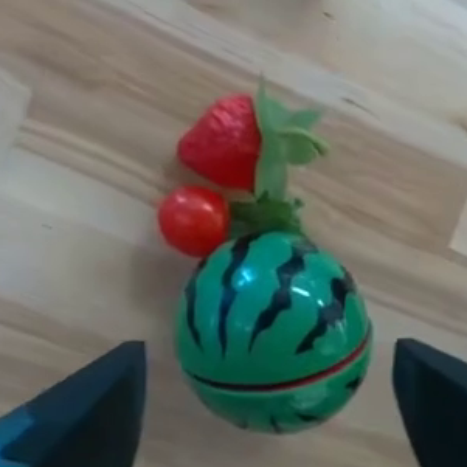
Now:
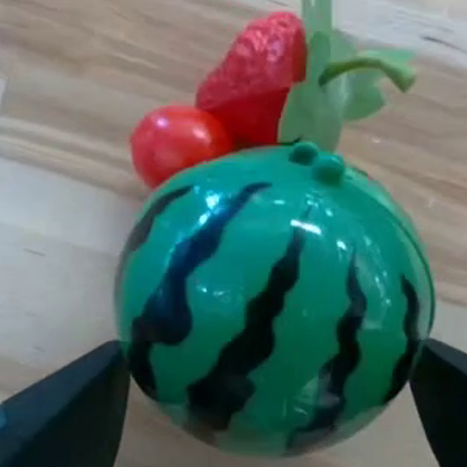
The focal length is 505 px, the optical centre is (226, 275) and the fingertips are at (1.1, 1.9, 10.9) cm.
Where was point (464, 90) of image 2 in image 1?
[367, 141]
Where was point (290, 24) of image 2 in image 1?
[247, 106]
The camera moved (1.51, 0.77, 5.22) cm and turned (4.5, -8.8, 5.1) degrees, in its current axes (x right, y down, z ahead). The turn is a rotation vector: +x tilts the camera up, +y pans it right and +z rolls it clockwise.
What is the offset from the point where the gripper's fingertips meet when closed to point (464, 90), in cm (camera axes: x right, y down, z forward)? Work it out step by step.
In image 1: (367, 141)
Lens distortion: small
Without the rotation = (367, 141) rotated by (-4.5, 8.8, -5.1) degrees = (440, 161)
Parallax in y = 161 − 90 = 71 px
Pixels from centre = 161 − 275 = -114 px
Depth = (focal length × move down − pixels from centre × move ahead) / parallax = (505 × 0.77 − (-114) × 5.22) / 71 = (388.85 − (-595.08)) / 71 = 983.93 / 71 = 13.9 cm
Right of the camera = (x − centre x) × depth / focal length = (464 − 226) × 13.9 / 505 = 6.6 cm
Down from the camera = (y − centre y) × depth / focal length = (90 − 275) × 13.9 / 505 = -5.1 cm
From the fingertips = (right, down, depth) − fingertips = (6.6, -5.1, 13.9) − (1.1, 1.9, 10.9) = (5.5, -7.0, 3.0) cm
If I closed now, would that point be between the fingertips? no
